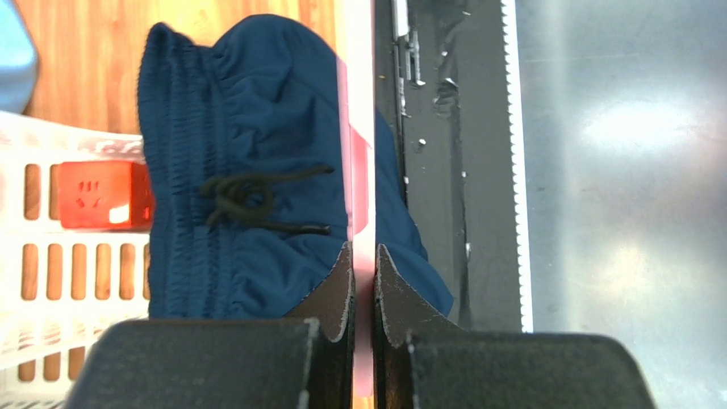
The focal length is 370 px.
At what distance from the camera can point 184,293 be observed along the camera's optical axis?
0.856ft

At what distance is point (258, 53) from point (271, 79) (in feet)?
0.132

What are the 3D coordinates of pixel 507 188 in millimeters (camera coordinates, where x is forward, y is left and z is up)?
(393, -148, 21)

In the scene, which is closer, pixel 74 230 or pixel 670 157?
pixel 74 230

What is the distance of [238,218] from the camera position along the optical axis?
10.82 inches

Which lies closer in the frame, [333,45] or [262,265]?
[262,265]

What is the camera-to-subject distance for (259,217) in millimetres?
281

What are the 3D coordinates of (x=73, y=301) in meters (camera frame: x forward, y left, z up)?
(0.369, 0.299, -0.094)

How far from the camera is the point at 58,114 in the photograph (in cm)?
37.7

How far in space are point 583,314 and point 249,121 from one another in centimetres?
38.7

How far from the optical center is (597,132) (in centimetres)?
40.0

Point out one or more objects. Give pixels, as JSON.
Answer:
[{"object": "matt black cord", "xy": [247, 200]}]

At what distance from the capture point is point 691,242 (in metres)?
0.402

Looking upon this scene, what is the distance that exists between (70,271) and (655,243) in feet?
2.031

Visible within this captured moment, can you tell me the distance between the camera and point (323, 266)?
28.8 centimetres

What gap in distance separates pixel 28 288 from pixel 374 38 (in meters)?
0.440

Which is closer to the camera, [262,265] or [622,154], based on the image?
[262,265]

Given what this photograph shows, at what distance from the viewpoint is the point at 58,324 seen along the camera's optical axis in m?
0.367
